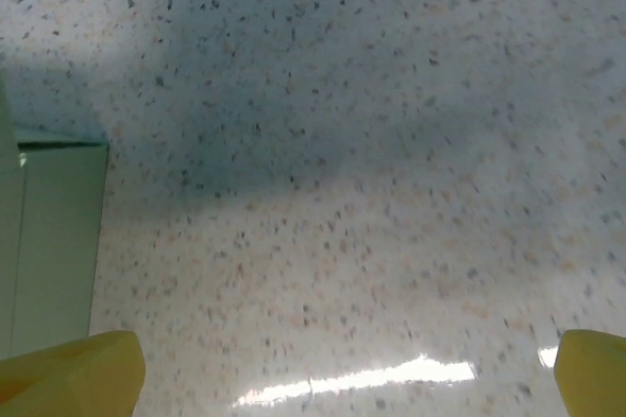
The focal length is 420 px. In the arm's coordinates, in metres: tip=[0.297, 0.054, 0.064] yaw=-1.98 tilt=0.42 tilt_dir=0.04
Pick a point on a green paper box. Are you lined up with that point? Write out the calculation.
Green paper box: pixel (53, 174)
Going straight down, the gripper lands at: (376, 283)
Gap right in the picture ≈ -0.104 m
Gap up in the picture ≈ 0.040 m
Picture right, in the arm's axes = (cos(yaw), sin(yaw)) = (cos(-1.98), sin(-1.98)) = (-0.398, -0.917)
Picture up, in the arm's axes = (-sin(yaw), cos(yaw)) = (0.917, -0.398)
Move = gap right × picture right + gap up × picture up = -0.104 × (-0.398, -0.917) + 0.040 × (0.917, -0.398) = (0.078, 0.079) m
Goal = tip + move = (0.297, 0.054) + (0.078, 0.079) = (0.375, 0.133) m
Distance to move = √(0.078² + 0.079²) = 0.111 m
Lined up (within 0.02 m)? 0.111 ≥ 0.02, so no
